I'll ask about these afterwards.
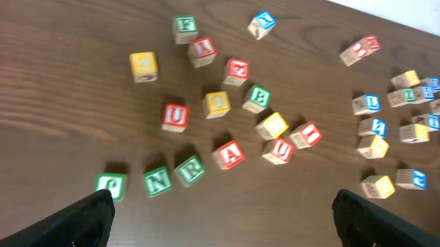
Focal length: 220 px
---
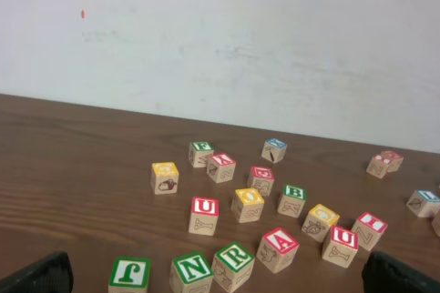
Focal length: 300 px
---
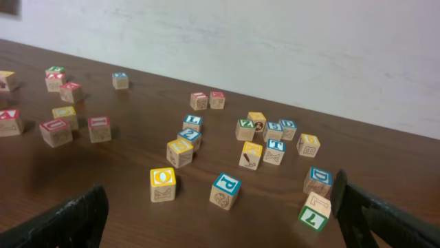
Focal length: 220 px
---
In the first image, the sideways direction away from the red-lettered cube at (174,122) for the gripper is right.
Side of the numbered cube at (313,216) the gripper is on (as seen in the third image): left
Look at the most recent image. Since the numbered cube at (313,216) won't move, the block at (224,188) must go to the right in the image to meet it.
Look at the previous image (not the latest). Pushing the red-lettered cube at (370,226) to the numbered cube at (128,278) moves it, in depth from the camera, closer
